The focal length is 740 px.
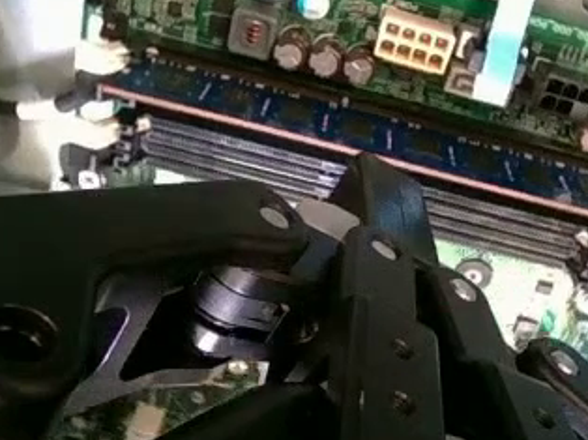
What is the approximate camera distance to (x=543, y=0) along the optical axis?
0.192 m

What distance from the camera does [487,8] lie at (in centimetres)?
18.7

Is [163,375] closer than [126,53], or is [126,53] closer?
[163,375]

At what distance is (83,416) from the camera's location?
0.269 m

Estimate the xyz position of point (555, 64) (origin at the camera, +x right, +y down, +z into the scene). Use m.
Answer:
(0.069, -0.041, 0.192)

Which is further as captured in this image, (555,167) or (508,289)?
(508,289)

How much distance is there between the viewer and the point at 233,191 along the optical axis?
0.114 meters

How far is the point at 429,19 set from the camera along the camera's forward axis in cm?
18.5

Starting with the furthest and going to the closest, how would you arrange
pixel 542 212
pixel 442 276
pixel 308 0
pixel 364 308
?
pixel 542 212 > pixel 308 0 > pixel 442 276 > pixel 364 308

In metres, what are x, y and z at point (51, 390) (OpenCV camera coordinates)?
(-0.022, 0.015, 0.068)

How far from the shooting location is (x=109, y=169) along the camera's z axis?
0.217 m

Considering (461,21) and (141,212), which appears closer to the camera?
(141,212)

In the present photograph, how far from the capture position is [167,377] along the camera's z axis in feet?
0.342

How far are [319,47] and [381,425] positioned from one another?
0.419ft

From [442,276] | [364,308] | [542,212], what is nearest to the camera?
[364,308]

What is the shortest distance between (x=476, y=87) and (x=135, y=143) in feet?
0.309

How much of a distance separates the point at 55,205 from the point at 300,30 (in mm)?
114

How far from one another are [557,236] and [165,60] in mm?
119

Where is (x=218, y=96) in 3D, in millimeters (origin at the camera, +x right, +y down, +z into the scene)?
(-18, -30, 181)

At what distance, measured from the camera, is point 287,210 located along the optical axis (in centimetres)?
11.7

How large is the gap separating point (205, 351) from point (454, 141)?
10.7cm

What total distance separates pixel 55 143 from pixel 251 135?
0.215 feet

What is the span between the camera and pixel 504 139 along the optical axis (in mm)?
197
